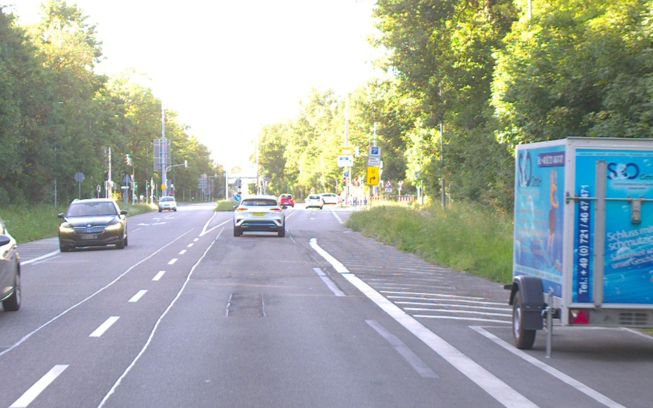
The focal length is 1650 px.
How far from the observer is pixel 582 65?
43.6 meters

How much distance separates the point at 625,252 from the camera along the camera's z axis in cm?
1558

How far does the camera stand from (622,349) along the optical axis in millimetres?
17040

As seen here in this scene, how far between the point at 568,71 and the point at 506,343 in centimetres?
2823

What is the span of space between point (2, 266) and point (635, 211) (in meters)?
8.17

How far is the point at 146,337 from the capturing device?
17457 millimetres

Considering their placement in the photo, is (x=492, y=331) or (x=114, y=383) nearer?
(x=114, y=383)

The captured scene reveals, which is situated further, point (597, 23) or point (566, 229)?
point (597, 23)

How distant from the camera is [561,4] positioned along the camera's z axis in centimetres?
5078

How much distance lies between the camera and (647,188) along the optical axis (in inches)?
613

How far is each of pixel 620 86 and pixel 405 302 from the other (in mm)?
20270

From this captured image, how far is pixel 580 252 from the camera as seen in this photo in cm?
1549

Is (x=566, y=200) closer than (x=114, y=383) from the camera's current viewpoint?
No

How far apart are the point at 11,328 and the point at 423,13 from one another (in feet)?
173

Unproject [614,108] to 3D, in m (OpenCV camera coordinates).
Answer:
(7.55, -2.49, 43.58)

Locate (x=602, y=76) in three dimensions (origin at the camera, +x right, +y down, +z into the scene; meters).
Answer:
(7.29, -3.35, 43.84)

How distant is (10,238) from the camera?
20641 millimetres

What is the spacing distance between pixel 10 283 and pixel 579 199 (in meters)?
7.56

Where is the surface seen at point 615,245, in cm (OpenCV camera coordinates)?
(270, 39, 1554)

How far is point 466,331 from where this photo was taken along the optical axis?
19006mm

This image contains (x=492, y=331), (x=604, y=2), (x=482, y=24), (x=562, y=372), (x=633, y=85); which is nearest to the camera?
(x=562, y=372)

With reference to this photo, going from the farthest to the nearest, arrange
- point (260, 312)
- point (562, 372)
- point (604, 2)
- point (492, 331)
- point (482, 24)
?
point (482, 24) > point (604, 2) > point (260, 312) > point (492, 331) > point (562, 372)

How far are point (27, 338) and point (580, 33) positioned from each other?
30.0m
